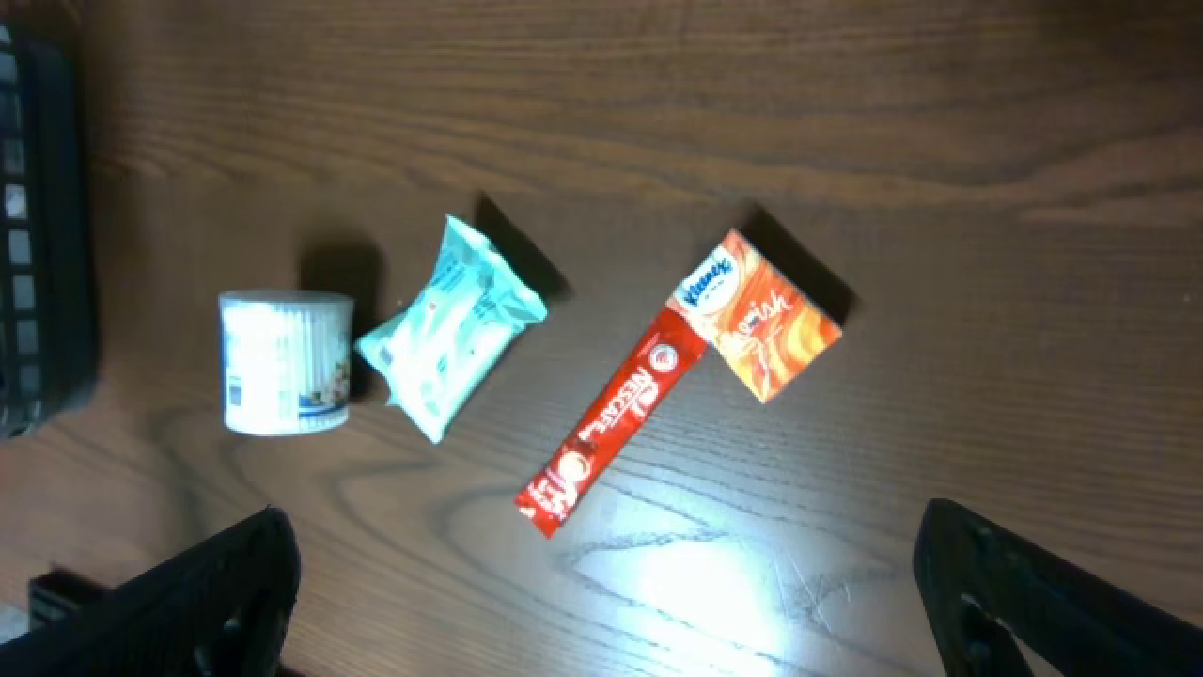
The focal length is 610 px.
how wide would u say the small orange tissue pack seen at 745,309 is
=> 47 millimeters
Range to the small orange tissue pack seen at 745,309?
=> 294 millimeters
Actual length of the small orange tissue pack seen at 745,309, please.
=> 69 millimeters
